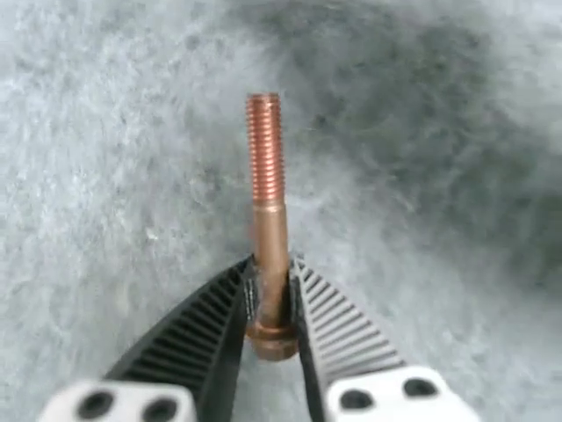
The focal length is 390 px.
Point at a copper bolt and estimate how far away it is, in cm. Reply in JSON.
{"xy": [272, 331], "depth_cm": 12.5}
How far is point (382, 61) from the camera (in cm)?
17.5
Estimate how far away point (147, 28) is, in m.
0.211
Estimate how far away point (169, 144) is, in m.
0.209
